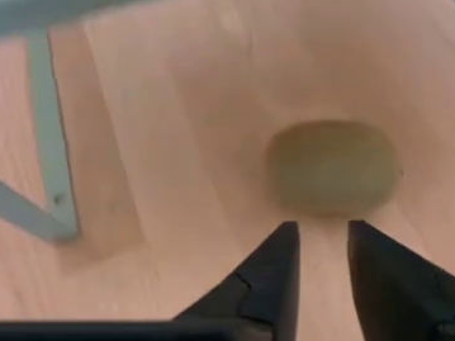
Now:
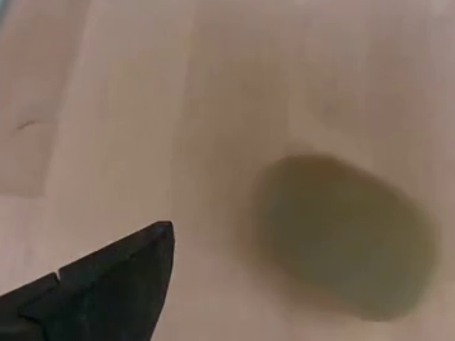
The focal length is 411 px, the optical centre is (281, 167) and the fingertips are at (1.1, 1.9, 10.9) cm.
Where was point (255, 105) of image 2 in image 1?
[240, 117]
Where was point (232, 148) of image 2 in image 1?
[239, 151]
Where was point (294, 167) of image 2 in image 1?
[283, 140]
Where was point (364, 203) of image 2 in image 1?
[338, 139]
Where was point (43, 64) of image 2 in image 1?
[105, 166]
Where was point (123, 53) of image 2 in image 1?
[145, 132]
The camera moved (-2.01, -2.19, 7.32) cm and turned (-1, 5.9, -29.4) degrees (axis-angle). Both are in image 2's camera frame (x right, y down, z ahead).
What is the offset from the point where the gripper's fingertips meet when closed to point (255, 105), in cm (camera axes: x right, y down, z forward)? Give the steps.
Same point in image 1: (240, 117)
Lens distortion: small
With the camera's turn undone = (240, 117) rotated by (1, -5.9, 29.4) degrees = (231, 85)
Disparity in x = 231 - 255 = -24 px
Pixels from centre = 231 - 281 = -50 px
Depth = (focal length × move right - pixels from centre × move ahead) / disparity = (411 × (-2.01) - (-50) × 7.32) / (-24) = (-826.11 - (-366)) / (-24) = -460.11 / (-24) = 19.2 cm
Right of the camera = (x - centre x) × depth / focal length = (255 - 281) × 19.2 / 411 = -1.2 cm
Down from the camera = (y - centre y) × depth / focal length = (105 - 167) × 19.2 / 411 = -2.9 cm
Offset = (right, down, depth) - fingertips = (-1.2, -2.9, 19.2) - (1.1, 1.9, 10.9) = (-2.3, -4.8, 8.3) cm
If I closed now, would that point be between the fingertips? no
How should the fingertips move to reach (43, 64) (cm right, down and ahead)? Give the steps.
Same point in image 1: (105, 166)
Lens distortion: small
With the camera's turn undone = (105, 166) rotated by (1, -5.9, 29.4) degrees = (81, 57)
Disparity in x = 81 - 43 = 38 px
Pixels from centre = 81 - 281 = -200 px
Depth = (focal length × move right - pixels from centre × move ahead) / disparity = (411 × (-2.01) - (-200) × 7.32) / 38 = (-826.11 - (-1464)) / 38 = 637.89 / 38 = 16.8 cm
Right of the camera ≈ -9.9 cm
Down from the camera ≈ -4.3 cm
Offset = (right, down, depth) - fingertips = (-9.9, -4.3, 16.8) - (1.1, 1.9, 10.9) = (-11.0, -6.2, 5.9) cm
If I closed now, would that point be between the fingertips? no
